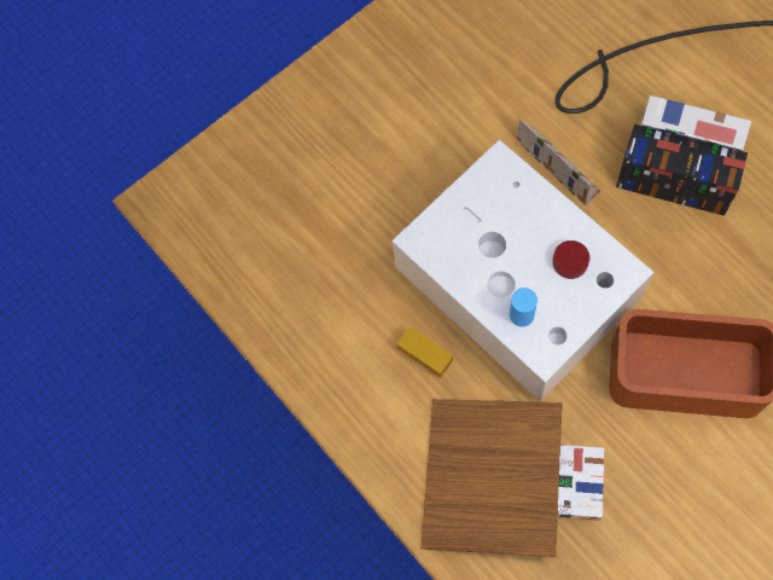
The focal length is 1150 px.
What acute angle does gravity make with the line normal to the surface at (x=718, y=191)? 90 deg.
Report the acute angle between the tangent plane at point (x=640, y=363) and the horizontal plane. 0 deg.
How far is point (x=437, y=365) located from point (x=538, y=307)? 124 mm.
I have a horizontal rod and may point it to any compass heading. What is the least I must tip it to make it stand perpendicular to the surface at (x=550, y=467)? 79 deg.
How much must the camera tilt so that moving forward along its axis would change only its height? 19 deg.
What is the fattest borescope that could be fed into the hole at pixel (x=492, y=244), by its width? 29 mm.
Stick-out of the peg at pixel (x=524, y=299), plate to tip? 46 mm.
